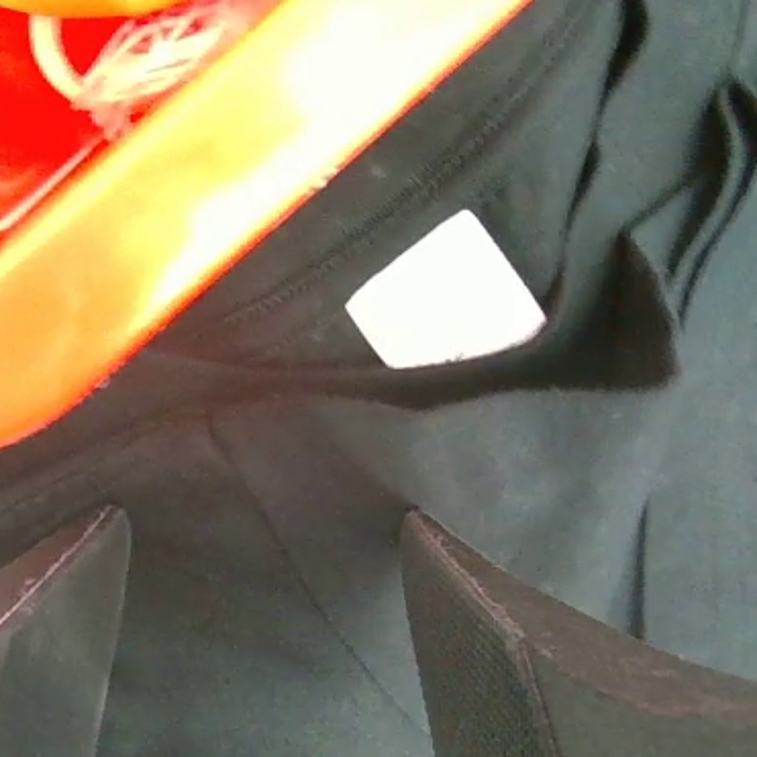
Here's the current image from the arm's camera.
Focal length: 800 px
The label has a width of 31 mm.
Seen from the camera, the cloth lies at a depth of 159 mm.
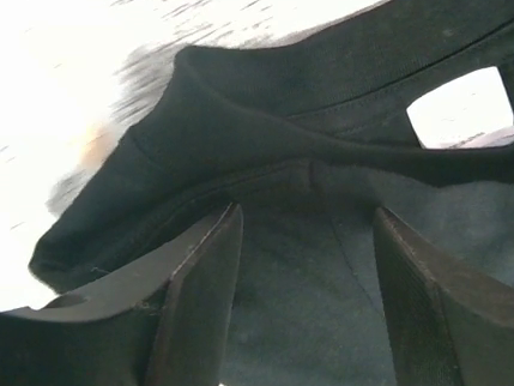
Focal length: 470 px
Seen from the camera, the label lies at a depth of 149 mm.
